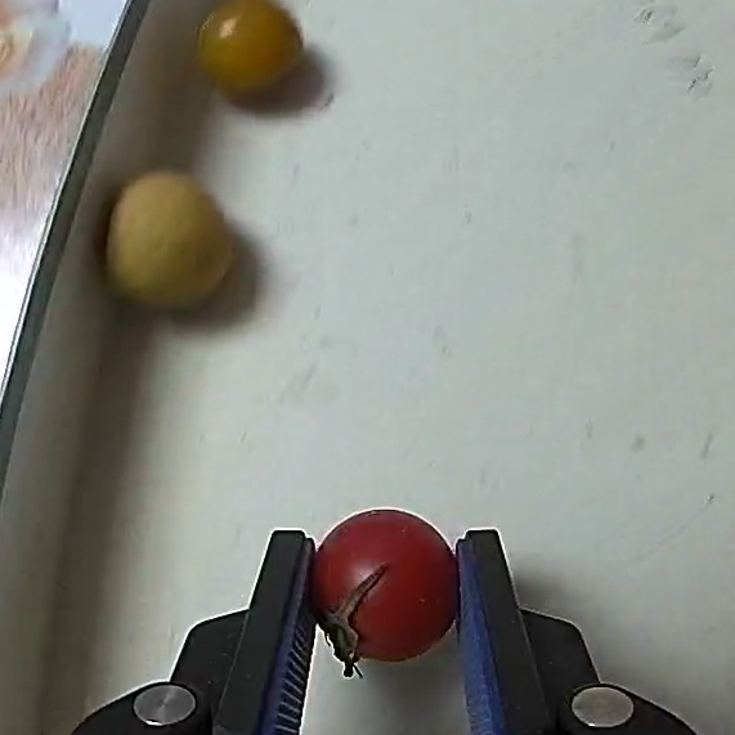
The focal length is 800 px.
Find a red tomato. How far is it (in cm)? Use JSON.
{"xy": [381, 588], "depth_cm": 11.0}
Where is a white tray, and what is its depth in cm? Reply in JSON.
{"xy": [560, 287], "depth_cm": 15.9}
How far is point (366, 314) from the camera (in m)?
0.157
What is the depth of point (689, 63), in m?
0.176
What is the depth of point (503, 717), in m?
0.079
